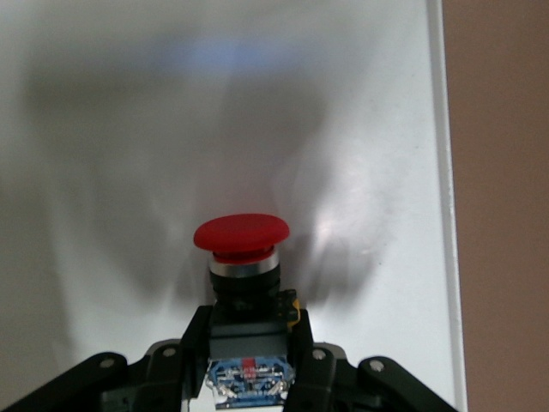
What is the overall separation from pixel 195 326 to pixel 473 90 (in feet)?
0.548

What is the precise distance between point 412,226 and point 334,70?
8.3 centimetres

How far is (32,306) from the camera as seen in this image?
0.563 feet

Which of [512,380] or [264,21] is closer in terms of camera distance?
[264,21]

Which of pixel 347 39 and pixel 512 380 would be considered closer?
pixel 347 39

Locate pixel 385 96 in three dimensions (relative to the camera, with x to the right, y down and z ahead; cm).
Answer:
(5.0, -5.1, 15.2)

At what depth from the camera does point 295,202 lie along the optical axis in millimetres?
161

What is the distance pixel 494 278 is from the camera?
0.175 metres

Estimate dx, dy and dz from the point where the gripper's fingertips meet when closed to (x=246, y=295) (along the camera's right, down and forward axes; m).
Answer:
(-0.001, -0.024, -0.028)

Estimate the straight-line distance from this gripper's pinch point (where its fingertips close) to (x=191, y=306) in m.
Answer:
0.035

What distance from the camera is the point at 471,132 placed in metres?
0.160

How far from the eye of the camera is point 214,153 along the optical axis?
157 millimetres

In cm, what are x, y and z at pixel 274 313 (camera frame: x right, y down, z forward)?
(-0.1, 4.5, 13.9)

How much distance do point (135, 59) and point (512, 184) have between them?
7.55 inches

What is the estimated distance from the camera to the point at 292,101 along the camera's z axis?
15.3 cm

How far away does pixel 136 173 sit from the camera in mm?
159

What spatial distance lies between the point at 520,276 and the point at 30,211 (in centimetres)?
25.5

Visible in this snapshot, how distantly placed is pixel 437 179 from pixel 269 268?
0.091 m

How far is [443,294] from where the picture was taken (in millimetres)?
168

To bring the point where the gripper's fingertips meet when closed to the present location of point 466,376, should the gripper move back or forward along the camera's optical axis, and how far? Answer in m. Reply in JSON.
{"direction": "forward", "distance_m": 0.023}

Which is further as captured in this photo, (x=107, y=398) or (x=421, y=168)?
(x=421, y=168)

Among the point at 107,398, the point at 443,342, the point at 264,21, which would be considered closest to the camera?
the point at 107,398

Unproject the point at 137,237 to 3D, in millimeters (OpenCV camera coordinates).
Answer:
(-69, 15, 165)

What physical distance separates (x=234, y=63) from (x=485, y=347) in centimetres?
19.9

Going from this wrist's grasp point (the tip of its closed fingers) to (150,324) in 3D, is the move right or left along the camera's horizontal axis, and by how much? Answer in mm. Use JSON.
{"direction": "left", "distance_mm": 55}

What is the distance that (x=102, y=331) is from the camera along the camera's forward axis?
17.4 cm

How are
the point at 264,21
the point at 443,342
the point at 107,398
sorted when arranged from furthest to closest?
the point at 443,342, the point at 264,21, the point at 107,398
